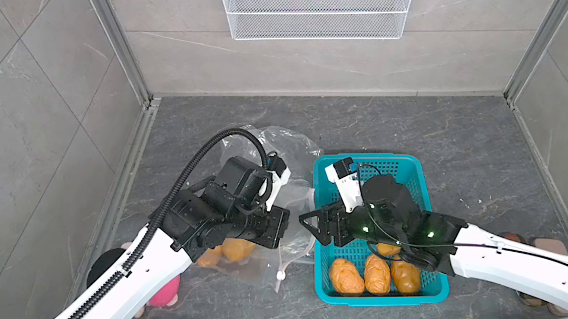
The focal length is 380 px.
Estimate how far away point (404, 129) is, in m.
1.147
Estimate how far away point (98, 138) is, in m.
1.009
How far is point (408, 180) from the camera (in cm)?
95.7
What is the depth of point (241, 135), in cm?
58.5
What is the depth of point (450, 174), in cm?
105.0
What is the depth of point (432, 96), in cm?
123.5
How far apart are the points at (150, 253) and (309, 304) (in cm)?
47.9
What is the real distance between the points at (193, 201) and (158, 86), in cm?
83.4
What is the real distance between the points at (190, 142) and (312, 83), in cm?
41.7
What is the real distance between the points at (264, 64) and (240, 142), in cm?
28.3
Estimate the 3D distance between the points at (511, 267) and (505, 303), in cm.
43.1
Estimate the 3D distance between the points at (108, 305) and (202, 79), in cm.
88.4
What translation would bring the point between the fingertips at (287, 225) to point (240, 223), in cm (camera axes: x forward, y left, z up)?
-15.5, 6.1, 4.1
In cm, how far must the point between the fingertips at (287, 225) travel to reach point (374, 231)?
17.6
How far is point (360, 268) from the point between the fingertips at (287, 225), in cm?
21.5
